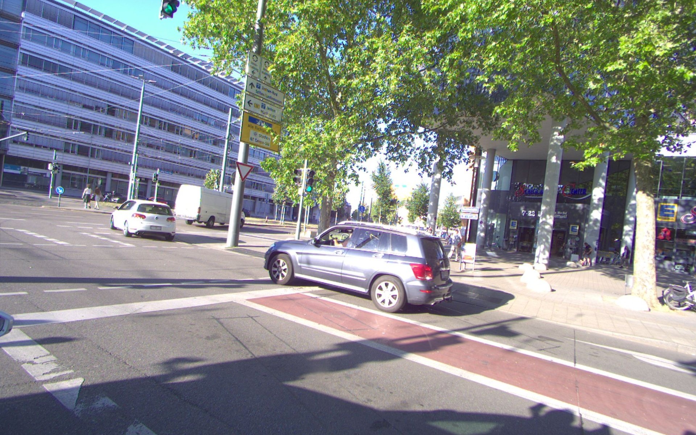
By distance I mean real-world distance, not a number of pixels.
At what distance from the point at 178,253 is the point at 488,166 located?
102 ft

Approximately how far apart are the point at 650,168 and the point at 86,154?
63.1 meters

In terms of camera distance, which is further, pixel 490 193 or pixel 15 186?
pixel 15 186

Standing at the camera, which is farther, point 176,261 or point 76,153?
point 76,153

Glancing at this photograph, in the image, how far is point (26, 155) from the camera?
154ft

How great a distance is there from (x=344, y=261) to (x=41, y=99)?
195 ft

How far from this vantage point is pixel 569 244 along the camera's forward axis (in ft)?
101

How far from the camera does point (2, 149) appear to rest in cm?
4540

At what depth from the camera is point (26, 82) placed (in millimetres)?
46300

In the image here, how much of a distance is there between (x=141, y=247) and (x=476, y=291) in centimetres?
1047

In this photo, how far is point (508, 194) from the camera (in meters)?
38.3

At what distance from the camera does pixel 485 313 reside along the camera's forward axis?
7997 mm

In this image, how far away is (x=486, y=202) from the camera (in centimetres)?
3494

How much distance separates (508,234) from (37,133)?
59809mm

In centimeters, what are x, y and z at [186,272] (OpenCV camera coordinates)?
(-387, 102, 847)

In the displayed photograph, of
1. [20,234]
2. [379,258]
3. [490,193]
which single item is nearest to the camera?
[379,258]

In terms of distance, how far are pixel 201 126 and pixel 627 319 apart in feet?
227

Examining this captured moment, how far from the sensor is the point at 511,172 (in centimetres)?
3944

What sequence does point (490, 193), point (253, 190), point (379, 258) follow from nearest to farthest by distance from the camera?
point (379, 258) < point (490, 193) < point (253, 190)

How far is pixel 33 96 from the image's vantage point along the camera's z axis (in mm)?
47008

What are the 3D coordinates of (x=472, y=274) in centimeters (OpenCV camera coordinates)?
(547, 202, 1587)

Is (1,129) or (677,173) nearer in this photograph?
(677,173)

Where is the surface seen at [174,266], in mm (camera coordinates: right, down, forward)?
(-4336, 948, 8847)
